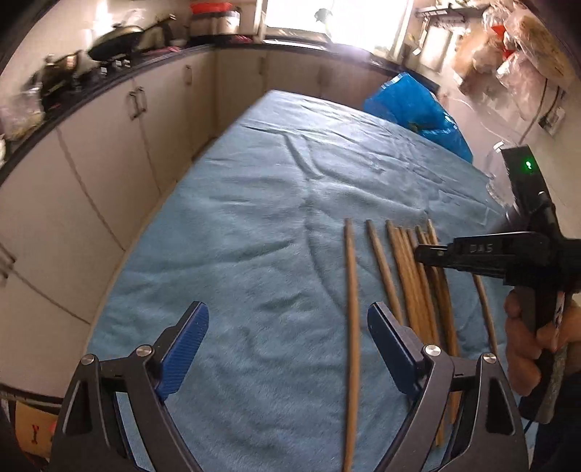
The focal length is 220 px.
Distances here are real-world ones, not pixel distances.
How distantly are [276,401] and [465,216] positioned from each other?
382 mm

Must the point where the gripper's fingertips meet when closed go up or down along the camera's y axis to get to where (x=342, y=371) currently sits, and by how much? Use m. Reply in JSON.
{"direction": "down", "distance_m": 0.061}

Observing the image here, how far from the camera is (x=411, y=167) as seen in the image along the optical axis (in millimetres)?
337

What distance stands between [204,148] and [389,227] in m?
1.575

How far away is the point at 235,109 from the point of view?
1369 mm

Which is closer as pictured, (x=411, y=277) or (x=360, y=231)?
(x=411, y=277)

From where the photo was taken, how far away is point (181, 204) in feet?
0.687

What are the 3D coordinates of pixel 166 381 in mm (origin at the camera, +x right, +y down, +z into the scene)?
(-46, 52, 63)

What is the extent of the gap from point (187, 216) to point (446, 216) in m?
0.347

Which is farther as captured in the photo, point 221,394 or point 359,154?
point 359,154

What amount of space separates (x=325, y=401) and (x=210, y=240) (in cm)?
16.2

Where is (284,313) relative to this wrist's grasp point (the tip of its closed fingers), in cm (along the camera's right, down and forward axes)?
(-0.3, 1.9, 3.5)

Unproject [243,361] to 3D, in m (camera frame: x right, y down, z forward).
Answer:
(-0.032, 0.083, 0.139)

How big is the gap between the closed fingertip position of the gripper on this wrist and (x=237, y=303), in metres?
0.052

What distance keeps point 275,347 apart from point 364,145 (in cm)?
34.7

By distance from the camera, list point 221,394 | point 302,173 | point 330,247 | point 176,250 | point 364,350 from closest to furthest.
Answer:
point 221,394, point 364,350, point 176,250, point 330,247, point 302,173

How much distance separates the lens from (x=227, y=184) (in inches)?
9.29

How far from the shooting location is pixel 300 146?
307 mm

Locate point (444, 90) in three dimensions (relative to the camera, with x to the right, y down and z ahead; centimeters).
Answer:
(93.3, -91.2, 84.7)

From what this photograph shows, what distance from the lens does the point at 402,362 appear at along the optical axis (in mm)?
68

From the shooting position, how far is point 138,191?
878 millimetres

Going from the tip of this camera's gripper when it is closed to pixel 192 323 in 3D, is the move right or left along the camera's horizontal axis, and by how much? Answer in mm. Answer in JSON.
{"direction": "left", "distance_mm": 44}

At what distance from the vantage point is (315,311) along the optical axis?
0.170 m

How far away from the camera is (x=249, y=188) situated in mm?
238

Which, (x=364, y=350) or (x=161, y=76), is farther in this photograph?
(x=161, y=76)

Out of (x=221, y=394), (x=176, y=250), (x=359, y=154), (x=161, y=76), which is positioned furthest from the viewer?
(x=161, y=76)

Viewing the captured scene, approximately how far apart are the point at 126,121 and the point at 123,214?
1.355 ft
